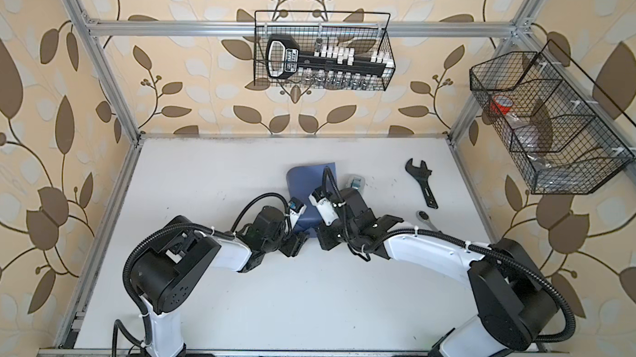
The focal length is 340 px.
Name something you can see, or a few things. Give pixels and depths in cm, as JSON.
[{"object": "red capped plastic item", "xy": [500, 101], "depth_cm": 89.5}, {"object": "red handled ratchet wrench", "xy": [421, 214], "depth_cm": 100.3}, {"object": "black socket set rail", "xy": [285, 58], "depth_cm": 85.1}, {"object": "black adjustable wrench", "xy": [421, 173], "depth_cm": 110.7}]
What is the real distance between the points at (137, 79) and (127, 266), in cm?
78.5
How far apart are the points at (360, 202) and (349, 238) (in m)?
0.079
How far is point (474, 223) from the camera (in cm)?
100.0
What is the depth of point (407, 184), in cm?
109.3
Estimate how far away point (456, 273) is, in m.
0.513
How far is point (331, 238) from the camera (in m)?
0.806
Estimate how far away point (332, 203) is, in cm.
72.4
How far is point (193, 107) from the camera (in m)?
1.167
